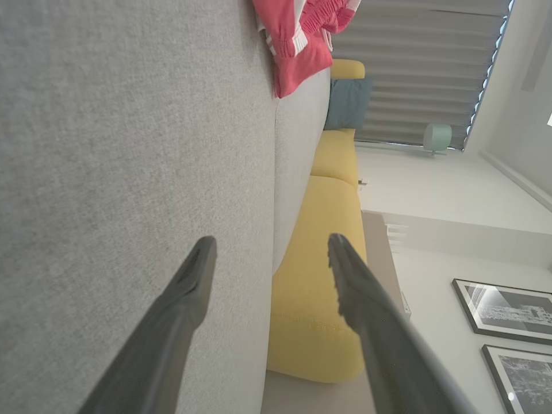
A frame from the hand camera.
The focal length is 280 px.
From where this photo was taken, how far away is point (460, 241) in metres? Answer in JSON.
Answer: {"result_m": 2.0}
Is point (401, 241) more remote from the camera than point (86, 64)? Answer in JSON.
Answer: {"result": true}
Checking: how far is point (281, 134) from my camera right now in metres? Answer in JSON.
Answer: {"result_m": 0.6}
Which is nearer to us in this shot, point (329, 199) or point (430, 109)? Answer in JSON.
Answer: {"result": "point (329, 199)"}
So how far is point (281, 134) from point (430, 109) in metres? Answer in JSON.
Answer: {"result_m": 3.5}
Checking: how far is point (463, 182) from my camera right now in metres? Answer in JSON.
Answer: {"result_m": 2.7}
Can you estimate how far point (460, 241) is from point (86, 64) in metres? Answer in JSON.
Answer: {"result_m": 2.4}
